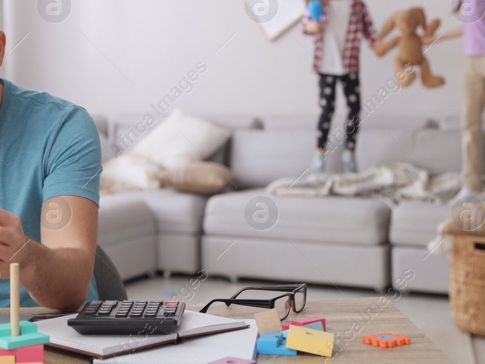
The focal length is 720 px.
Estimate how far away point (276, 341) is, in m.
0.882
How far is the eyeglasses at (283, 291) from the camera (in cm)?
109.0
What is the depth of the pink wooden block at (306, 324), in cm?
94.2
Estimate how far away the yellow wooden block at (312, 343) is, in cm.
87.2
